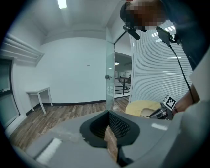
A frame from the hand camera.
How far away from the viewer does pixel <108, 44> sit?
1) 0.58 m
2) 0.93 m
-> 2
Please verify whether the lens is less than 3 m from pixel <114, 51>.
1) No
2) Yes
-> 2
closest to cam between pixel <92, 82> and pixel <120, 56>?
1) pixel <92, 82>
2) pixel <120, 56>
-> 1
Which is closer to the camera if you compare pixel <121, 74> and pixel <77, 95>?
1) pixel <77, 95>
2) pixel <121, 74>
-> 1
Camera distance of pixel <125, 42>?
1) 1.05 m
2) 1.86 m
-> 2
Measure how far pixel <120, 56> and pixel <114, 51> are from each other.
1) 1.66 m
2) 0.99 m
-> 2
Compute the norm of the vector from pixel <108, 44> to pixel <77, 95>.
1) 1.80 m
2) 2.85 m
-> 1
